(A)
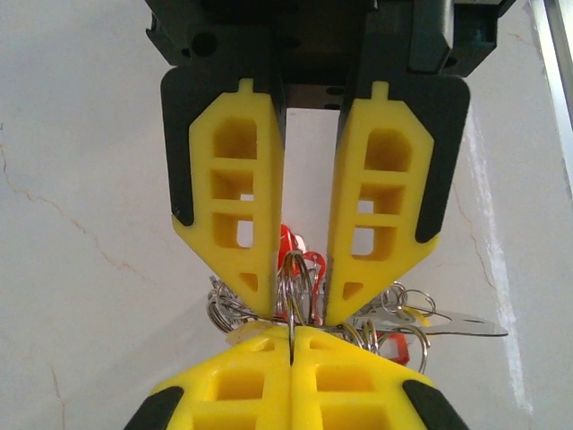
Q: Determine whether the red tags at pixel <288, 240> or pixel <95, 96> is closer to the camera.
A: the red tags at pixel <288, 240>
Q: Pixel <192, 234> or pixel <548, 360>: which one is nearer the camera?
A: pixel <192, 234>
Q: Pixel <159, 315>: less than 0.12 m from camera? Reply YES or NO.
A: NO
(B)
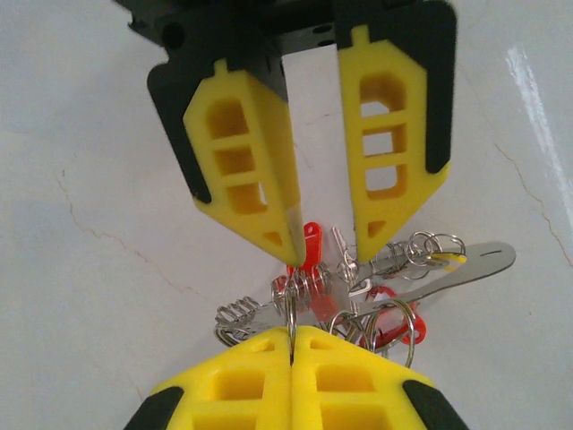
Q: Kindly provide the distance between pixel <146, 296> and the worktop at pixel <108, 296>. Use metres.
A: about 0.044 m
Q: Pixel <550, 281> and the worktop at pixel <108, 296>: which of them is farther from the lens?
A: the worktop at pixel <108, 296>
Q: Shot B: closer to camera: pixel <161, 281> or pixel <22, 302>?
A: pixel <161, 281>
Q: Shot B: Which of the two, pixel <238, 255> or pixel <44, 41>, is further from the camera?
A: pixel <44, 41>
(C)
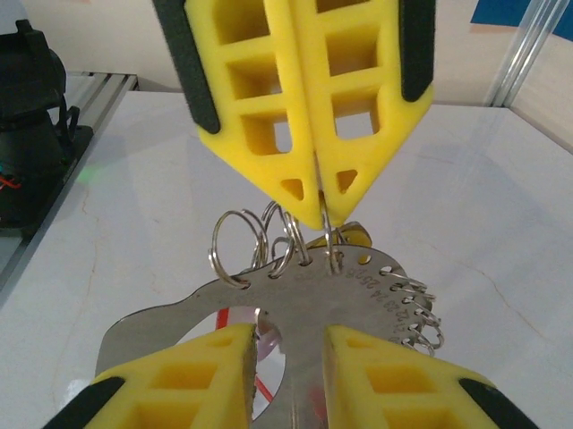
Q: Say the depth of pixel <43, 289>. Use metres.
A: about 0.277 m
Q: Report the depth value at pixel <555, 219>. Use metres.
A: about 0.415 m
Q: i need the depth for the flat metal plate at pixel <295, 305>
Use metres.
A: about 0.107 m
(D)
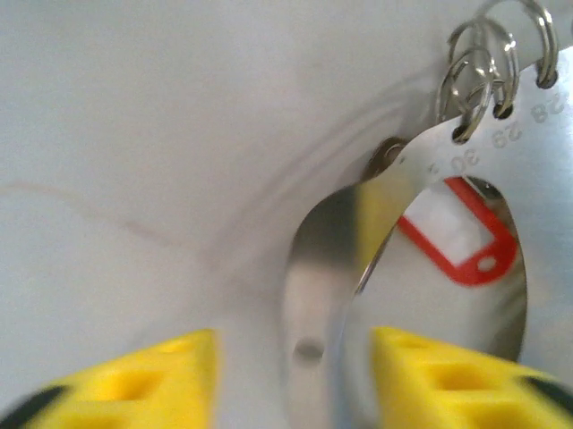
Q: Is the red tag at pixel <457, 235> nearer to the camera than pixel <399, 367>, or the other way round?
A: pixel <399, 367>
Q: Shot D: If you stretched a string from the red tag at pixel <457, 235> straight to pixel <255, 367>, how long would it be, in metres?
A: about 0.090 m
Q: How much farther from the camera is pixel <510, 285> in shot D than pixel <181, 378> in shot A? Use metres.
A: 0.045 m
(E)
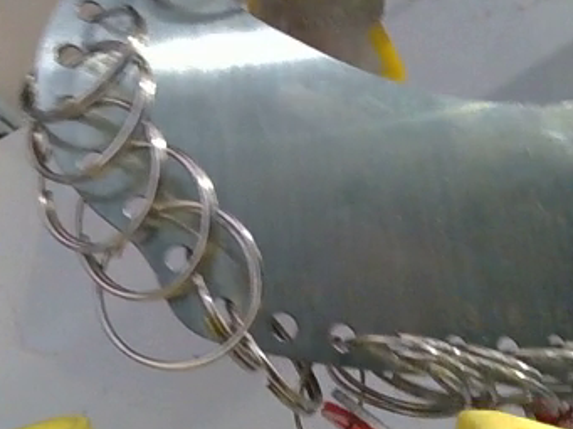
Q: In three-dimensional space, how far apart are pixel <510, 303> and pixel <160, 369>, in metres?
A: about 0.397 m
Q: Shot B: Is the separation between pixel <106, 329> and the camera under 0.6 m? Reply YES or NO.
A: YES
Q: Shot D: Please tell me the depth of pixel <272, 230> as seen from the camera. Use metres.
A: about 0.116 m
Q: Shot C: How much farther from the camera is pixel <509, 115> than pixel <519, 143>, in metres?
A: about 0.091 m
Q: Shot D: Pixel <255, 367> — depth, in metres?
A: about 0.138 m
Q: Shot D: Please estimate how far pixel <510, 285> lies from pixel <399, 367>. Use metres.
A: about 0.063 m
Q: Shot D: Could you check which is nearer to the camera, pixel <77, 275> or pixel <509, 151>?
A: pixel <509, 151>
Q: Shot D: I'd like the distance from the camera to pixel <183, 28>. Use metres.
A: about 0.099 m
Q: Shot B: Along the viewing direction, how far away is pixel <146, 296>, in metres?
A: about 0.323 m
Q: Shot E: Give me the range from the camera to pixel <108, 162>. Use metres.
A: about 0.096 m
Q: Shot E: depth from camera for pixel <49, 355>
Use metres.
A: about 0.553 m
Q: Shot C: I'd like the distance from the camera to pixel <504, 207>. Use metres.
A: about 0.423 m
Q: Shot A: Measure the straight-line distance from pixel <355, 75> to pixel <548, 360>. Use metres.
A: about 0.263 m
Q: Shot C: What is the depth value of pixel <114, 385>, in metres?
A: about 0.062 m
